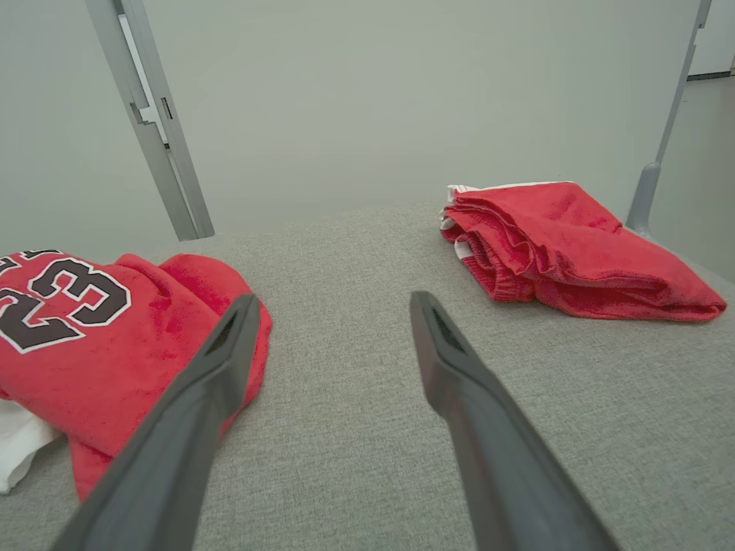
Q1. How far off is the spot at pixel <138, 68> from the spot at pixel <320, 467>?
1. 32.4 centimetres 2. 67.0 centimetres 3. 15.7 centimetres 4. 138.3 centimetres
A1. 2. 67.0 centimetres

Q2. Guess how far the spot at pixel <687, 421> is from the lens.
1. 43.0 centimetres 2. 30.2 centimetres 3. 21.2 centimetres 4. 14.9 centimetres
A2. 3. 21.2 centimetres

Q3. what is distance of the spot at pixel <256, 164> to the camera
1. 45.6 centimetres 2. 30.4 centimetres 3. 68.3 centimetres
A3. 3. 68.3 centimetres

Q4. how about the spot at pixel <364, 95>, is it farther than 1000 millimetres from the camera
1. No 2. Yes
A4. 1. No

